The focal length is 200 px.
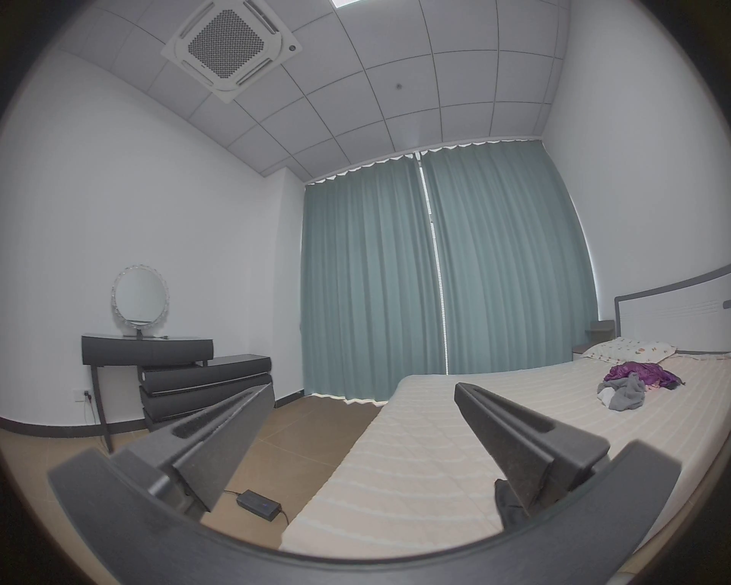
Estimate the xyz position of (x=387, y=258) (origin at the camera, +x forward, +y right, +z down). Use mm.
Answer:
(2074, 234, -374)

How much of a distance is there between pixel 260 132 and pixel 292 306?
2.04 meters

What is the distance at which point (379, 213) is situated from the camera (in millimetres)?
2186

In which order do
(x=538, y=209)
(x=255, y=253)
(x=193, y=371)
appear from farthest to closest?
(x=255, y=253), (x=538, y=209), (x=193, y=371)

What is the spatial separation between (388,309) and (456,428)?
1.40 metres

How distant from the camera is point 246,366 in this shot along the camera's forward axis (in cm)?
161.3

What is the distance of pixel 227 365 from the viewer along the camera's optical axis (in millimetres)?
1433

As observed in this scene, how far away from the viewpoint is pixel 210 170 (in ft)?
5.21

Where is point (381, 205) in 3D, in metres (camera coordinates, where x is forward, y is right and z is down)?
(2.191, 0.187, -1.020)

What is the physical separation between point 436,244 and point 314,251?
1.46 meters

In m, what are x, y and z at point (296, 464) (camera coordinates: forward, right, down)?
(0.906, -0.412, 1.018)

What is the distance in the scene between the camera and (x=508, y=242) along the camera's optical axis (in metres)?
1.64

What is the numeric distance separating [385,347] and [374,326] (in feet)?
0.77

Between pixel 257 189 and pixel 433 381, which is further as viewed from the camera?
pixel 257 189

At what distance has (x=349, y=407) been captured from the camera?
1851 mm

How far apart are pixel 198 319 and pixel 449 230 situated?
2.60 m

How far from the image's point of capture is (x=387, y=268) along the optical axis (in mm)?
2055

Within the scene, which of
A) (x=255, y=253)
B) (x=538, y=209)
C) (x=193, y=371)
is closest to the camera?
(x=193, y=371)

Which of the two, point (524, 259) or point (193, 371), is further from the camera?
point (524, 259)

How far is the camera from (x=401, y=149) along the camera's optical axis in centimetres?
211.2

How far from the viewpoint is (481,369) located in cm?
159.4

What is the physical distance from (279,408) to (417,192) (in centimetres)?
274.4

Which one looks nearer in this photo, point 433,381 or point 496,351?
point 433,381
